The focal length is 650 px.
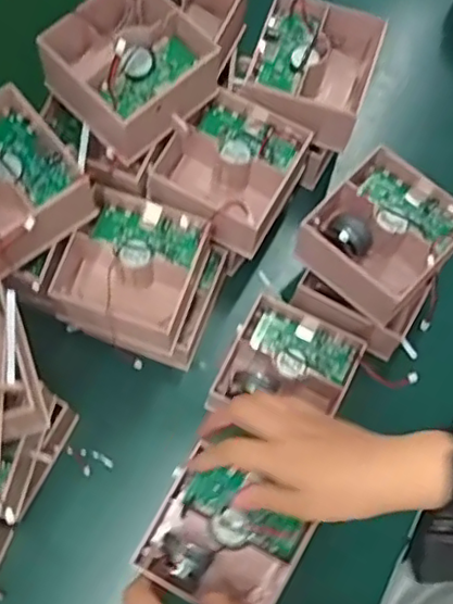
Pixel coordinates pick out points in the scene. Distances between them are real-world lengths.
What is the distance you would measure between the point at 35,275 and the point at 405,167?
0.309 metres

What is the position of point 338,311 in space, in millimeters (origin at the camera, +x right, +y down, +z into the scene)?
(93, 12, 569)

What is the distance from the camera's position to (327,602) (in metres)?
0.596

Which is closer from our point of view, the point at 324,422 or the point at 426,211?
the point at 324,422

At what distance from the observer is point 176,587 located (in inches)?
16.71

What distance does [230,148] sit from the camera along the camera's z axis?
0.571 m

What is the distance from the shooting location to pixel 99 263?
54.7 centimetres

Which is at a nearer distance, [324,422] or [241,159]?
[324,422]

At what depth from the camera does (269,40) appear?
24.15 inches

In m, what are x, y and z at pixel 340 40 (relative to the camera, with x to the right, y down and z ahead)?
(0.096, -0.221, 0.623)

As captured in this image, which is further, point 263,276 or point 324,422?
point 263,276

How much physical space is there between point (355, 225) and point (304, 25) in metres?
0.189

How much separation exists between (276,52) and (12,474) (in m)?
0.419

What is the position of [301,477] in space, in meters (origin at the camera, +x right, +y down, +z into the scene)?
(0.046, 0.111, 0.402)

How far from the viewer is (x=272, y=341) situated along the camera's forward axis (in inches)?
22.27

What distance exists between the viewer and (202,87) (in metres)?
0.534

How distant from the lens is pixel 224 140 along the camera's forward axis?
0.578m

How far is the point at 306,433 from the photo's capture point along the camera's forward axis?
41.7 cm

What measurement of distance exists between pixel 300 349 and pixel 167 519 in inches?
7.21

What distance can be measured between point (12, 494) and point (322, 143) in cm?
39.7

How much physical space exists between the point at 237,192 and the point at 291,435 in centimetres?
25.0
